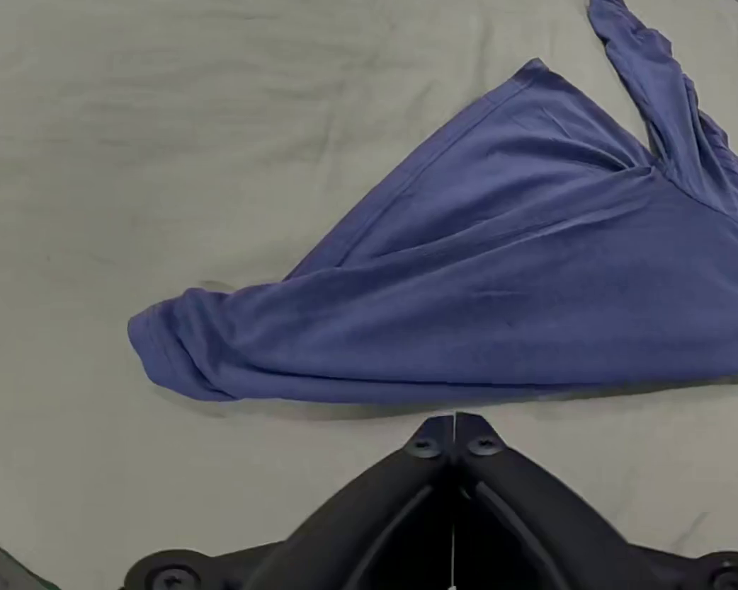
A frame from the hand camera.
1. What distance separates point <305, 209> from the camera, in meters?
0.243
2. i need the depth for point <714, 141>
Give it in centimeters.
28.3
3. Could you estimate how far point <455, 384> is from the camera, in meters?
0.199
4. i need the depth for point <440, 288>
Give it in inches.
8.6
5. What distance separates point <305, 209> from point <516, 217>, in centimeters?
13.2
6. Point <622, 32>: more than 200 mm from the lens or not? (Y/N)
Y
